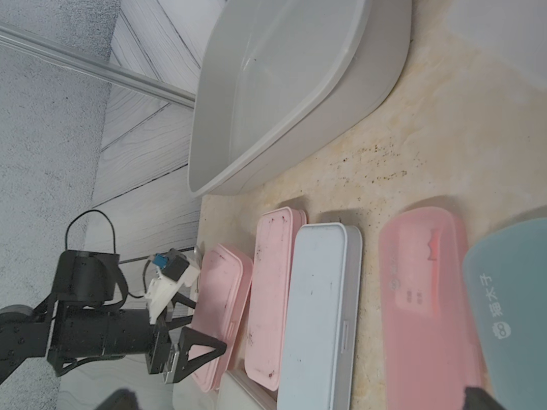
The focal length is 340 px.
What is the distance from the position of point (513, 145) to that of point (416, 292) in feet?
0.396

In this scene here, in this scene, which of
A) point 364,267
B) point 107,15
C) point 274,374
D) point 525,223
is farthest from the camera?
point 107,15

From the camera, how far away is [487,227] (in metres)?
0.231

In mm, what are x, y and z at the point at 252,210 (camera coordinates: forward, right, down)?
(567, -32, 9)

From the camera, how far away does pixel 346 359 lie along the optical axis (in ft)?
1.028

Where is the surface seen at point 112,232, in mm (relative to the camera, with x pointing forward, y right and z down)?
(791, -353, 56)

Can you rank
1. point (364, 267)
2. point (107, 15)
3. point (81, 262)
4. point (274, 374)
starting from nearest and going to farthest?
point (364, 267) → point (274, 374) → point (81, 262) → point (107, 15)

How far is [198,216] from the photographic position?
88.5 cm

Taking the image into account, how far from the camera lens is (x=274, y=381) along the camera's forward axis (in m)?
0.386

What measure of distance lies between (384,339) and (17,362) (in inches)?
15.85

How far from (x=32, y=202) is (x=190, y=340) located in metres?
0.503

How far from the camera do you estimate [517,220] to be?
214mm

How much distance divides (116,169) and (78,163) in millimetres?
74

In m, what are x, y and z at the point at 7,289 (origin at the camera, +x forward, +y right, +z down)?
(0.697, -0.501, 0.148)

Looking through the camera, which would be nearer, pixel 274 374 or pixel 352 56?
pixel 352 56

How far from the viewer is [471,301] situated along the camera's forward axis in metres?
0.223

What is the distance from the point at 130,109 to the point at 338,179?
64.4 centimetres

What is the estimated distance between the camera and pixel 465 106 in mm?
259

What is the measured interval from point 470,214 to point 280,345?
0.242 m

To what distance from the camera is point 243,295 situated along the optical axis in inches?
19.35

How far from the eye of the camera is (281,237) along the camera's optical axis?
16.46 inches

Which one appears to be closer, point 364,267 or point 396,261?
point 396,261

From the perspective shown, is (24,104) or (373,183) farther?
(24,104)
